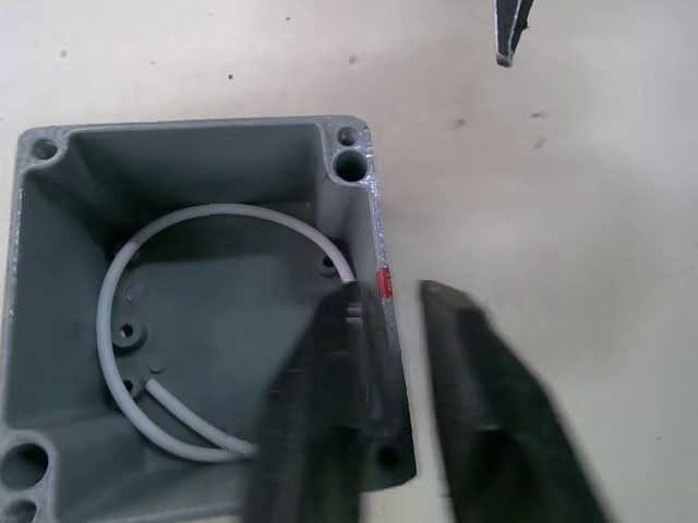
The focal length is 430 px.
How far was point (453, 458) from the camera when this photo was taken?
6.8 centimetres

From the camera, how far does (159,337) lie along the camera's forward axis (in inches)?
4.42

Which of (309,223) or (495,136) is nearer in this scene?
(309,223)

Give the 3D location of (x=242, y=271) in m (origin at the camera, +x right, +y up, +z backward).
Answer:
(-0.029, -0.003, -0.117)

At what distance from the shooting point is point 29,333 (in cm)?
8.1

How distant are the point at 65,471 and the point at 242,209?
0.07 meters

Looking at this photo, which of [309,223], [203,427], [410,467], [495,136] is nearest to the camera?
[410,467]

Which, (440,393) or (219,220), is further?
(219,220)

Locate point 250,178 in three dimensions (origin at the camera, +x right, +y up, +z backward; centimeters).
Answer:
(-2.5, 2.0, -10.7)

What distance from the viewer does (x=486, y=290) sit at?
5.17 inches

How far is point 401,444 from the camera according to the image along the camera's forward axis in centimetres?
7.2

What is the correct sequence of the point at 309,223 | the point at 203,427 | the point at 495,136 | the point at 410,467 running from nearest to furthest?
the point at 410,467 < the point at 203,427 < the point at 309,223 < the point at 495,136

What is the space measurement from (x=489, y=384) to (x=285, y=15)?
0.14 meters

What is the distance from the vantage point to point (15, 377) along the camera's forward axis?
3.05 inches

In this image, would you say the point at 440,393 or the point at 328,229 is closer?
the point at 440,393

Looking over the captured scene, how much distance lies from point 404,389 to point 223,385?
5.4 cm

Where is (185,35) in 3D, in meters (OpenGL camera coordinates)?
(-0.055, 0.075, -0.143)

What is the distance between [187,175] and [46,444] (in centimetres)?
6.1

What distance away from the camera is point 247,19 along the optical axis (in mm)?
148

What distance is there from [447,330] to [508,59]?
67 mm

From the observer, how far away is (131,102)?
13.4 cm

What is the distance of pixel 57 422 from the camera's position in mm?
81
